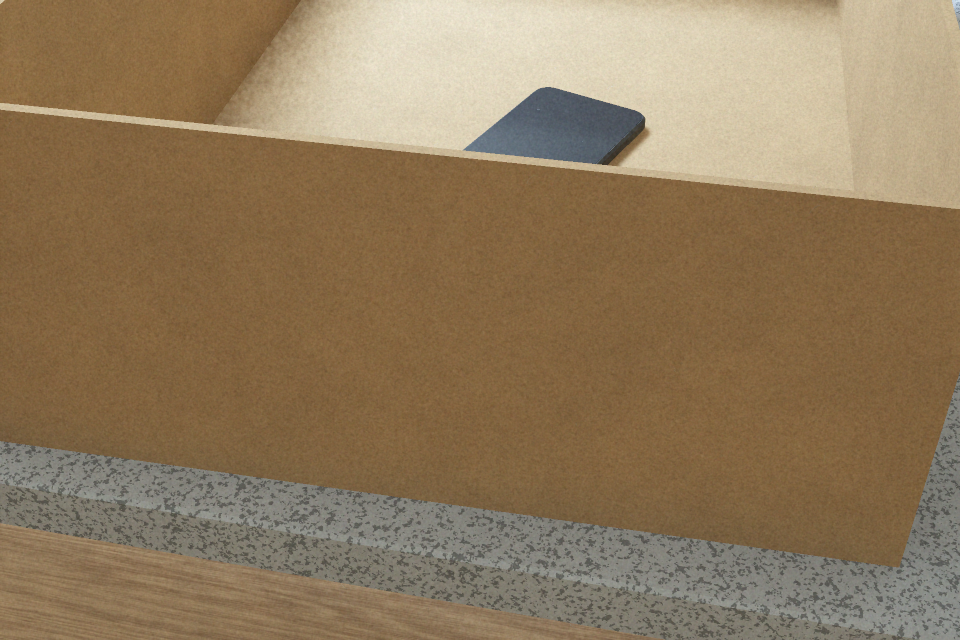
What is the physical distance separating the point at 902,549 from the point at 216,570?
1.099 metres

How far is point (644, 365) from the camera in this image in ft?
1.591

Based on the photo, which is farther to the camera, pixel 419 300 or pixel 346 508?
pixel 346 508

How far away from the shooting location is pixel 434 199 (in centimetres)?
45.7

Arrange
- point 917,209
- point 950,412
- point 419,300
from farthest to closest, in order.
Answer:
point 950,412
point 419,300
point 917,209

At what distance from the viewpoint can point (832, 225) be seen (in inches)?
17.11

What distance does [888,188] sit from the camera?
2.070ft

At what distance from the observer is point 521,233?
45.9 cm

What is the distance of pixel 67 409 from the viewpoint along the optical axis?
1.824ft

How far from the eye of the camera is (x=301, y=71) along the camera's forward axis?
86.1 centimetres

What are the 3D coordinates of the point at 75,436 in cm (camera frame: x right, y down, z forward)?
(-17.7, 5.1, 56.5)

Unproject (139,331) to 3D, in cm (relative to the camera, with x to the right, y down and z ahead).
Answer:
(-13.8, 0.5, 52.1)

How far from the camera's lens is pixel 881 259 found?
1.440 feet

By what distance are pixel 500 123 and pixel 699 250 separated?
1.180 ft

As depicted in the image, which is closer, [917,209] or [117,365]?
[917,209]

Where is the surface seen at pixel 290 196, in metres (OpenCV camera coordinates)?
(-0.069, -0.045, 0.468)

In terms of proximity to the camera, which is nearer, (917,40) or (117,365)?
(117,365)

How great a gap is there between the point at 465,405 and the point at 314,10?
511mm

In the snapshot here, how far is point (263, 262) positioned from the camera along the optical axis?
48.8cm

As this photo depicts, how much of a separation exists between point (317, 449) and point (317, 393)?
0.031m

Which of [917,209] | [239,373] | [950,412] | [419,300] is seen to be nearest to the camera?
[917,209]

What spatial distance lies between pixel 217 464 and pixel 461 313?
0.478 feet
